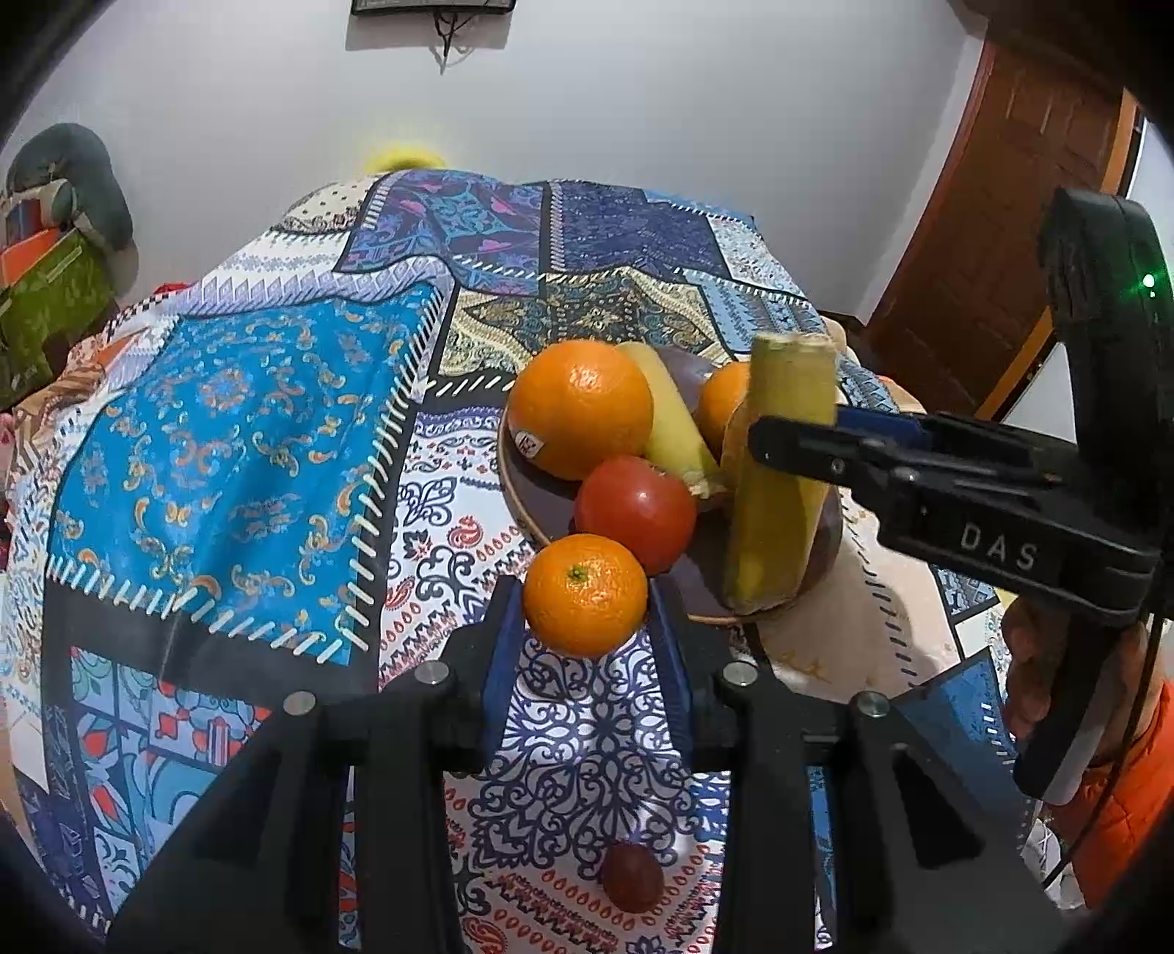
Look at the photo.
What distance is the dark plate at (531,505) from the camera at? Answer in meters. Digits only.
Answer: 0.195
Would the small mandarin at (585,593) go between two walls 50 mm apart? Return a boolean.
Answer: true
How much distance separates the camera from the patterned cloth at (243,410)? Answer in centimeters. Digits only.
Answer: 18.3
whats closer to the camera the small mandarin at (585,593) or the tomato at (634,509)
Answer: small mandarin
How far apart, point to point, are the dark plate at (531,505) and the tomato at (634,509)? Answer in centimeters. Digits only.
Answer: 5.0
